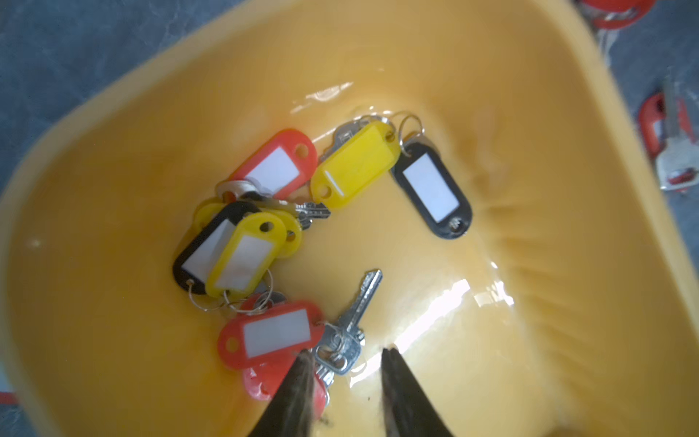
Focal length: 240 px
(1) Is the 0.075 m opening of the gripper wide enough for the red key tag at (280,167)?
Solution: yes
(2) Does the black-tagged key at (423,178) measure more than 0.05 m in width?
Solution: no
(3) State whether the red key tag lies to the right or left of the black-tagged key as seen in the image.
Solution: left
